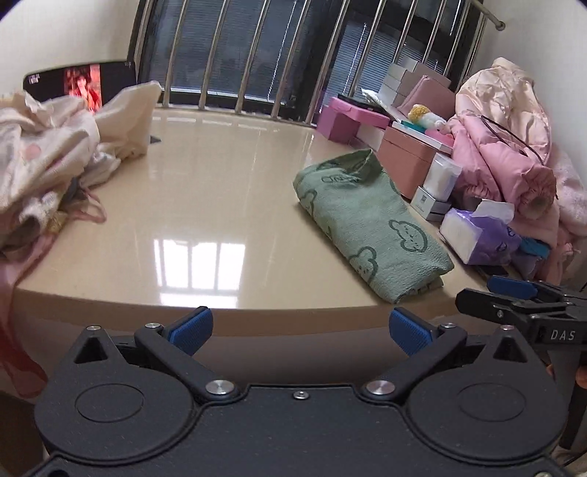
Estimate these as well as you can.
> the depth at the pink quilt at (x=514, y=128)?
about 52.1cm
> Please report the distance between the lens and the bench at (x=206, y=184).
about 38.7cm
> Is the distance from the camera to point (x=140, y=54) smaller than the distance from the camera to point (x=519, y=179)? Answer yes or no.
no
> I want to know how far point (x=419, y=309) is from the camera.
about 29.7cm
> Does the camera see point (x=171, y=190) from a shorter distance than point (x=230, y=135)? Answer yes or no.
yes
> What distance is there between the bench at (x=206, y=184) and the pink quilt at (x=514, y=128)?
about 75.8cm
